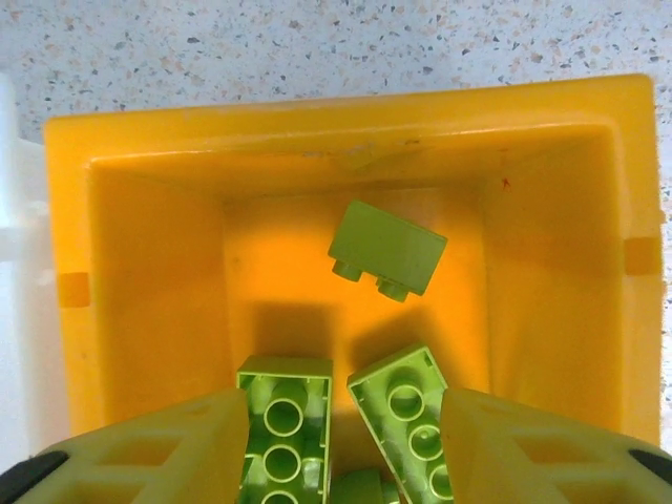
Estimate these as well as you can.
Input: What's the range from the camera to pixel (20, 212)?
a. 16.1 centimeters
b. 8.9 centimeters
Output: a
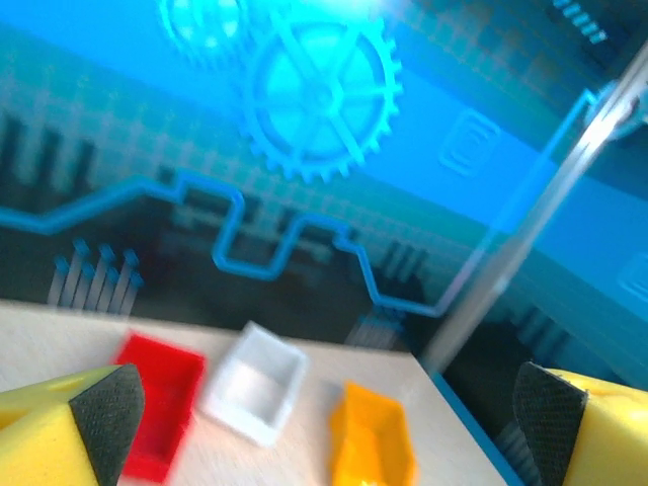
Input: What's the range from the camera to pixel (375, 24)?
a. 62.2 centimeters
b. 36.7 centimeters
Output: a
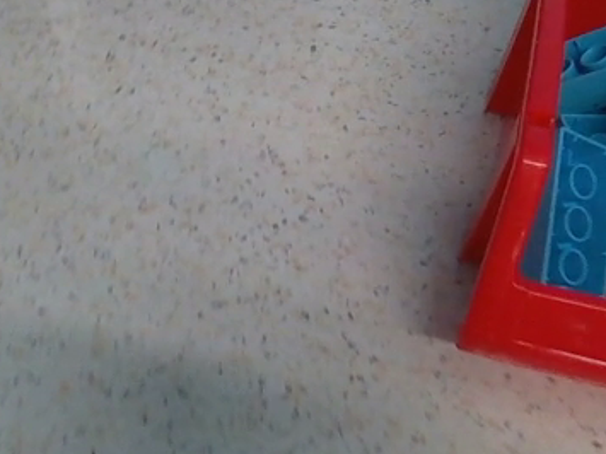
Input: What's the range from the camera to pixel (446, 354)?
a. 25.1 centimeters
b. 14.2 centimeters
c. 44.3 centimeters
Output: a
